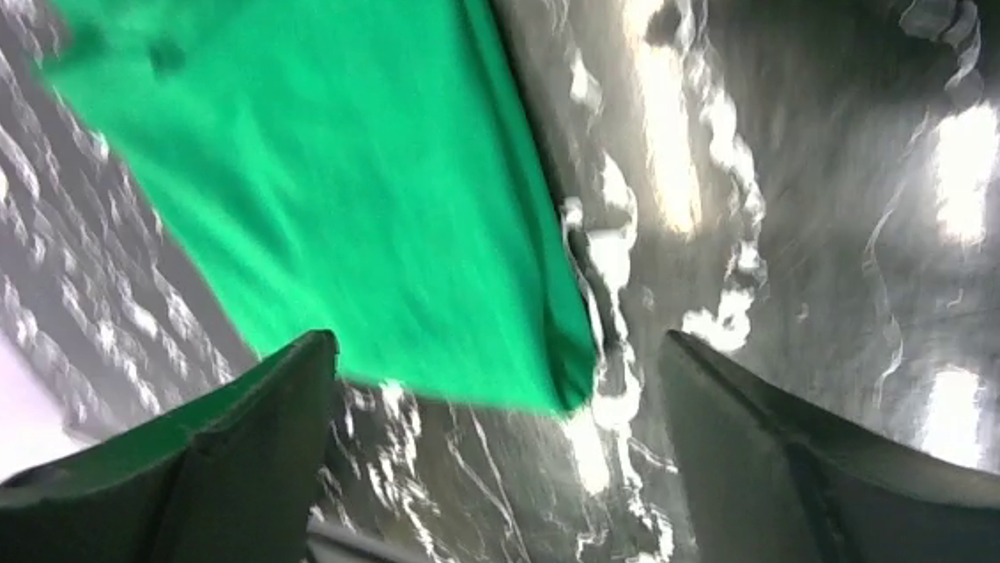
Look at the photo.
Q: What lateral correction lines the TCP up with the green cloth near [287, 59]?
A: Maybe 2.6 inches left.
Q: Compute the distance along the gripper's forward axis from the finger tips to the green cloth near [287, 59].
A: Around 4.2 inches forward.
